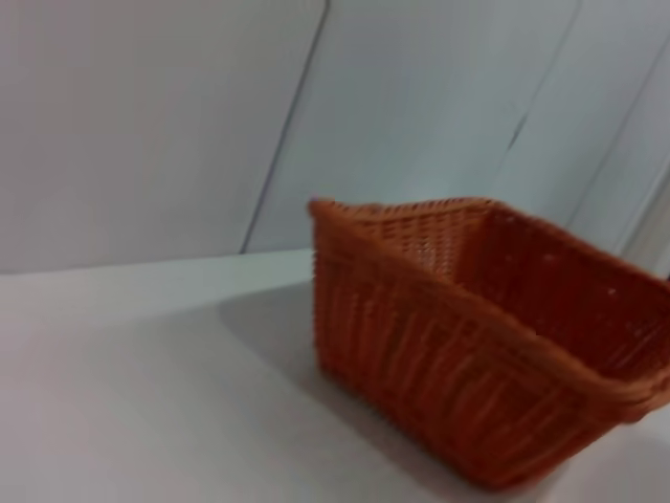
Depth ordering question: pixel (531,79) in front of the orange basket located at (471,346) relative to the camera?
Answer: no
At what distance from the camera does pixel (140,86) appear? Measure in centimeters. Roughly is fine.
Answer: 35 centimeters
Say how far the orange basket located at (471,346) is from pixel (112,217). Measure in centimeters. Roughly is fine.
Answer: 23 centimeters
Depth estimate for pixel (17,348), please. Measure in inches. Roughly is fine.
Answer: 12 inches
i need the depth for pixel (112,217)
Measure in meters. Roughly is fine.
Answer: 0.38 meters
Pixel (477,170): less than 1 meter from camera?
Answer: yes
